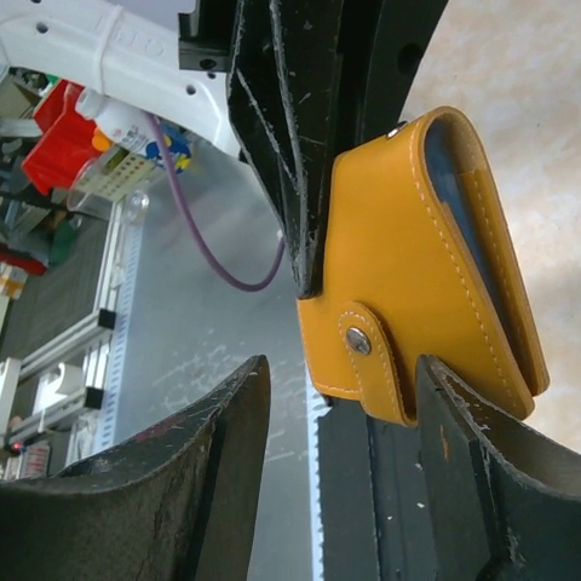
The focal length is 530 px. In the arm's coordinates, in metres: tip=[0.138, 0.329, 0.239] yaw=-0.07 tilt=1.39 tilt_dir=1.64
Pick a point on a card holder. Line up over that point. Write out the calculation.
Card holder: at (395, 272)
Where the gripper would land: (367, 376)
Offset right in the image ≈ 0.023 m
Offset up in the image ≈ 0.019 m
Image right, in the arm's axes = (cos(yaw), sin(yaw)) = (cos(-0.07), sin(-0.07)) = (0.998, -0.070)
Image up, in the arm's axes = (-sin(yaw), cos(yaw)) = (0.070, 0.998)
Move = offset right * image right + offset up * image up = 0.023 * (0.998, -0.070) + 0.019 * (0.070, 0.998) = (0.024, 0.017) m
Target = tip + move = (0.138, 0.329) + (0.024, 0.017) = (0.162, 0.346) m
Distance to move = sqrt(0.024^2 + 0.017^2) = 0.029 m
Lined up before moving (within 0.02 m)? 0.029 >= 0.02, so no
